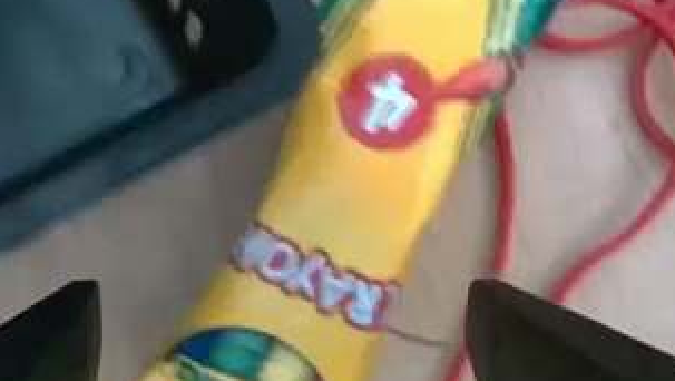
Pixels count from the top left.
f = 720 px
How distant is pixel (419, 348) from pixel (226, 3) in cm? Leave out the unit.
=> 7.3
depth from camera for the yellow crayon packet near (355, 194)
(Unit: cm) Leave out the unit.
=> 10.7
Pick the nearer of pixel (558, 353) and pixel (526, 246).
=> pixel (558, 353)
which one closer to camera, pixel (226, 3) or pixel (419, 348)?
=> pixel (226, 3)
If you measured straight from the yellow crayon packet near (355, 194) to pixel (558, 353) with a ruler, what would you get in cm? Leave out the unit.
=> 3.5
